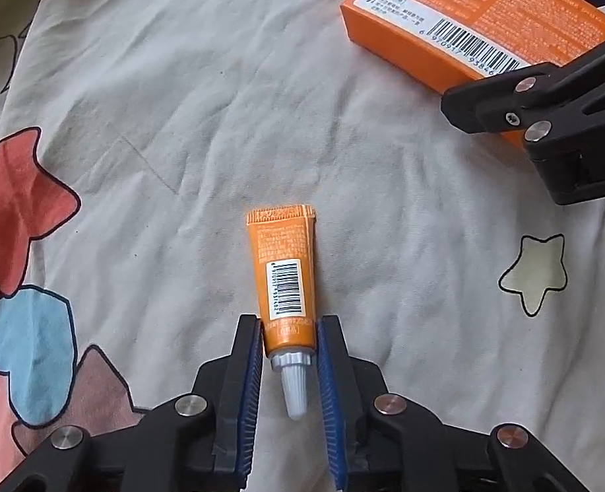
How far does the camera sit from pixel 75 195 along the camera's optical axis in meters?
0.154

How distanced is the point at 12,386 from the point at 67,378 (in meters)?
0.032

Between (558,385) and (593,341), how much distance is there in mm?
23

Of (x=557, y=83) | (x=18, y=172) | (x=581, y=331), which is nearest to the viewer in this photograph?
(x=557, y=83)

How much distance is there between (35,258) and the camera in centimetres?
14.8

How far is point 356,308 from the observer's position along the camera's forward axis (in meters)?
0.136

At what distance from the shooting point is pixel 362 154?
0.491 feet

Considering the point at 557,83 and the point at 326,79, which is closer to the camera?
the point at 557,83

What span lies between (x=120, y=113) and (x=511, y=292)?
17.4 centimetres

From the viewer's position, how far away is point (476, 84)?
11.6 centimetres

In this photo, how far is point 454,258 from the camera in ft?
0.453

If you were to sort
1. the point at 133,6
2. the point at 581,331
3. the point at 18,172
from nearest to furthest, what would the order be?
the point at 581,331 → the point at 18,172 → the point at 133,6

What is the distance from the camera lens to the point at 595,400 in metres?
0.118

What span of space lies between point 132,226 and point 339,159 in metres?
0.084

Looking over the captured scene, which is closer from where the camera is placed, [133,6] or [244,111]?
[244,111]

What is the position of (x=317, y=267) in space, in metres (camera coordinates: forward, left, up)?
(0.141, -0.005, -0.007)

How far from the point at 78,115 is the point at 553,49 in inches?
7.83

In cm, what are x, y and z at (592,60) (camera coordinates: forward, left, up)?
(7.5, -7.4, 4.5)

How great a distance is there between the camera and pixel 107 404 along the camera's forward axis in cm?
13.3

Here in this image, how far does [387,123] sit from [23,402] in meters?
0.190

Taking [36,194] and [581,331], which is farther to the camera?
[36,194]

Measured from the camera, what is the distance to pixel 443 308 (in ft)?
0.440

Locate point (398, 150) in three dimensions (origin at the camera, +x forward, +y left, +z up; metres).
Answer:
(0.149, -0.037, 0.036)
